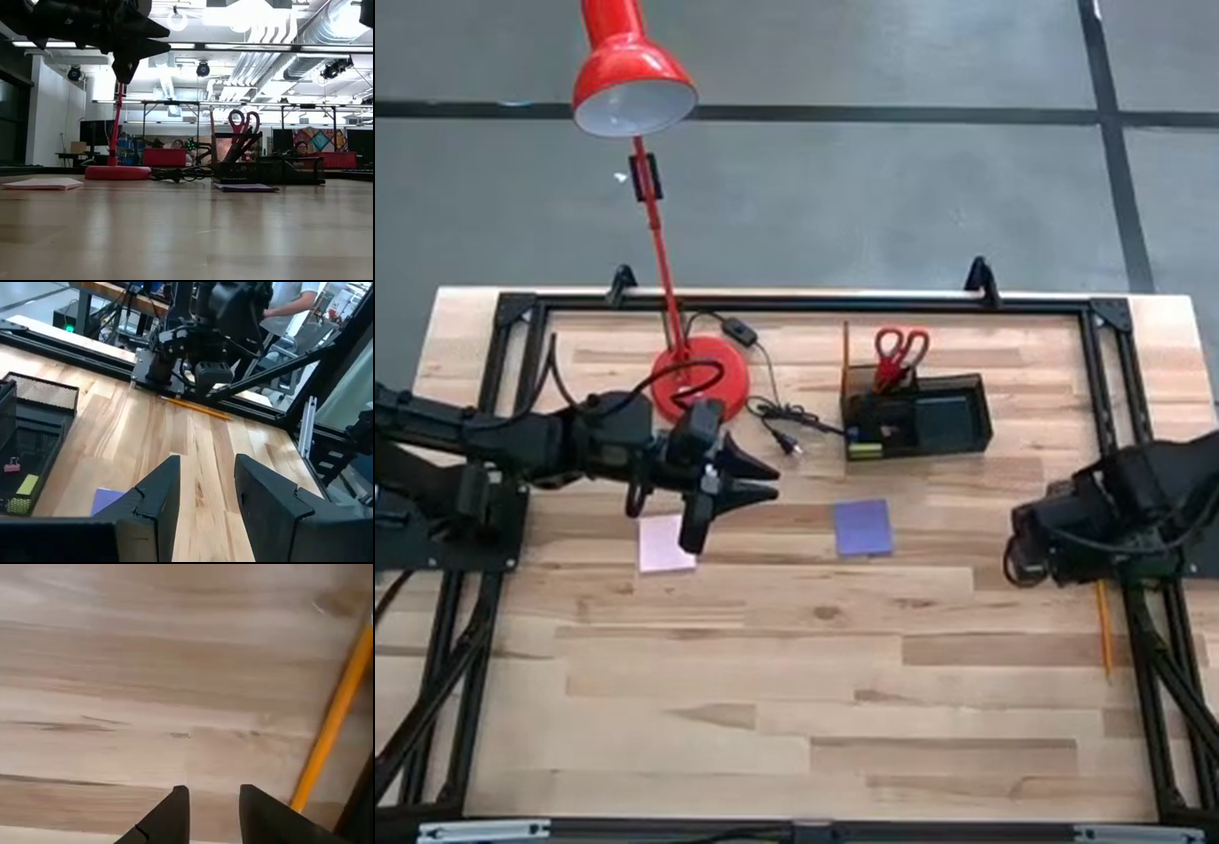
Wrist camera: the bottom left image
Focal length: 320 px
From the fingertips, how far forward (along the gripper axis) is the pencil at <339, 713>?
about 2.3 in
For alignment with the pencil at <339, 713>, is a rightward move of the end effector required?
yes
